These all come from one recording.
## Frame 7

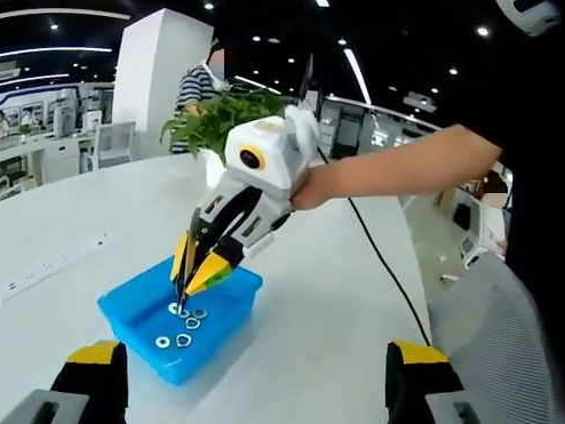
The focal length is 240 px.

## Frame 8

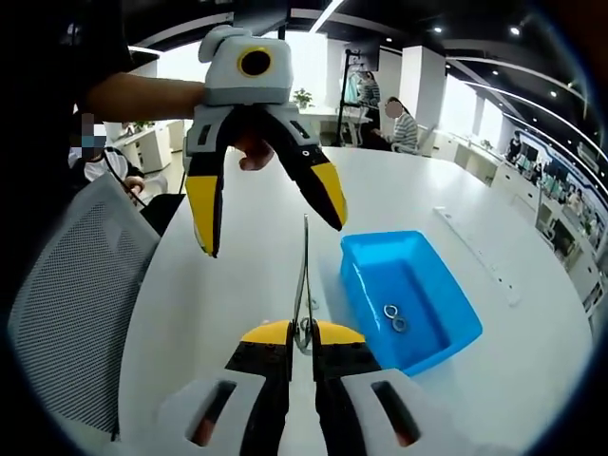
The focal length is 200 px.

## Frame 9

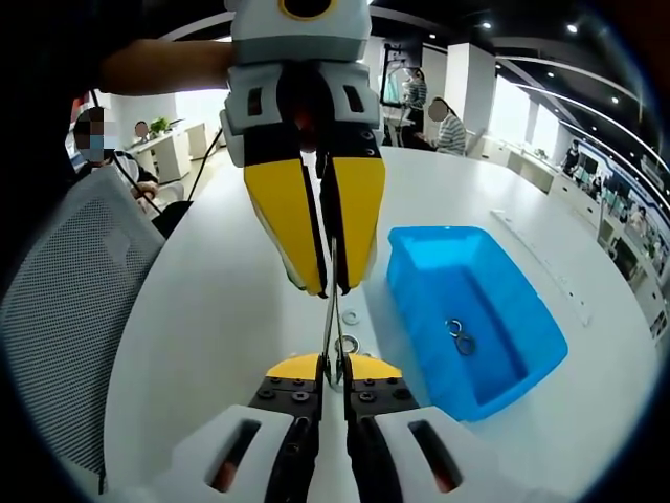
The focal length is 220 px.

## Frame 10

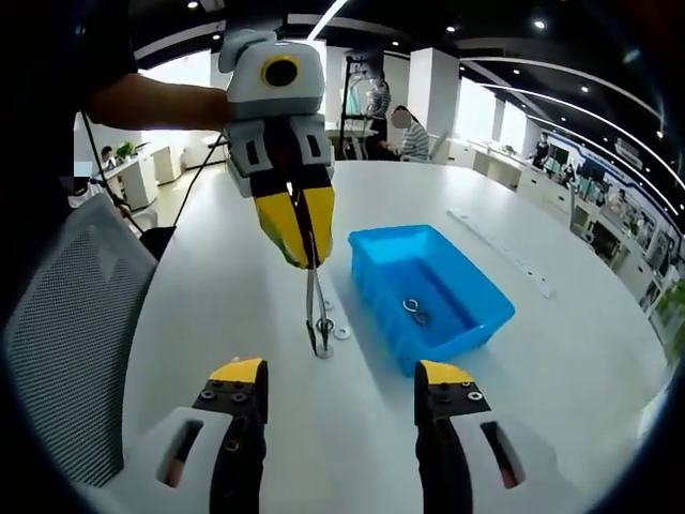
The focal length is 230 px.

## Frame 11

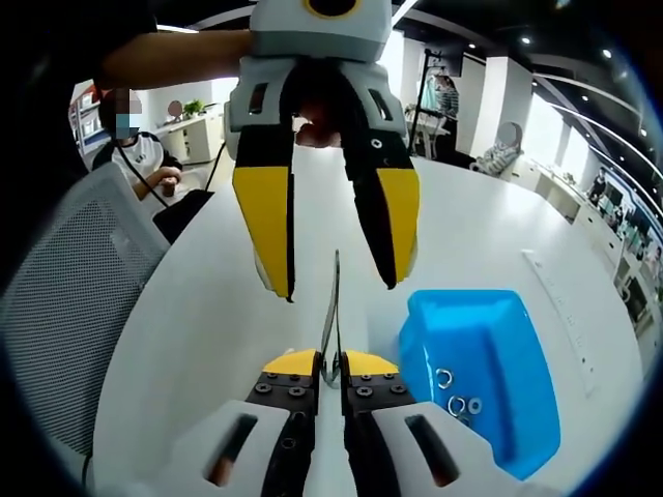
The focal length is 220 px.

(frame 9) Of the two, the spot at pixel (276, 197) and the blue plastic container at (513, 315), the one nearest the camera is the spot at pixel (276, 197).
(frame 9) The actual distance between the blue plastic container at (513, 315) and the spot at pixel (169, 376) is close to 31.0cm.
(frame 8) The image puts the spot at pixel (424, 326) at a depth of 18.9cm.
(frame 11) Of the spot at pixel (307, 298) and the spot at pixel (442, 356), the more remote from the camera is the spot at pixel (307, 298).
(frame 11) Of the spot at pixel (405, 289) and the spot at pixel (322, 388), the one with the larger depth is the spot at pixel (405, 289).
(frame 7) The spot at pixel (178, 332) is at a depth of 23.7cm.
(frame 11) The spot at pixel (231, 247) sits 25.2cm from the camera.
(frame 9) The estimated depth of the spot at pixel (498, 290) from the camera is 18.0cm.
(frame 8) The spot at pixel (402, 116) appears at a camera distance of 164.6cm.
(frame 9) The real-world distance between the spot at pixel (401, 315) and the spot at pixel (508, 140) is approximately 526.5cm.
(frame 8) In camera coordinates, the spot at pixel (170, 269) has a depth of 23.9cm.
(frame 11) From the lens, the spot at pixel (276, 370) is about 8.4cm away.
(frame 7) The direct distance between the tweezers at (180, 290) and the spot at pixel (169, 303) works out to 9.7cm.
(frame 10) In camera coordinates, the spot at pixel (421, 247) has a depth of 30.1cm.
